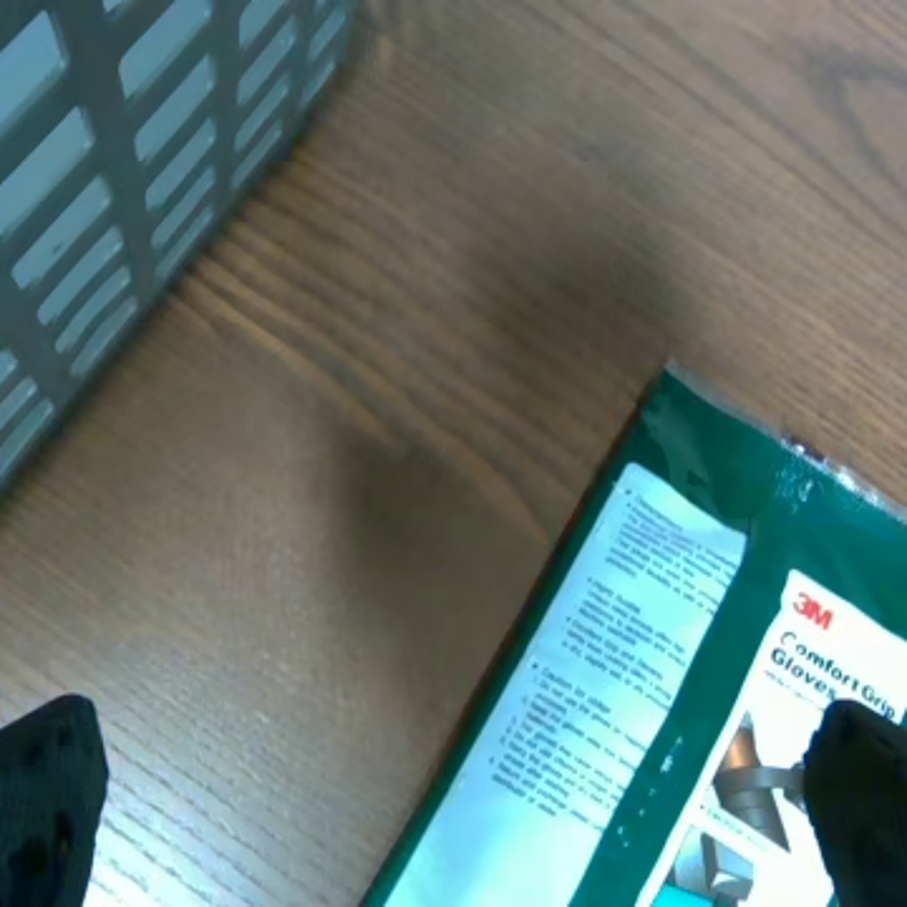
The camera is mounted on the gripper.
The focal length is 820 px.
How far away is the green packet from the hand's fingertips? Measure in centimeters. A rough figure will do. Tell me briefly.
21 centimetres from the fingertips.
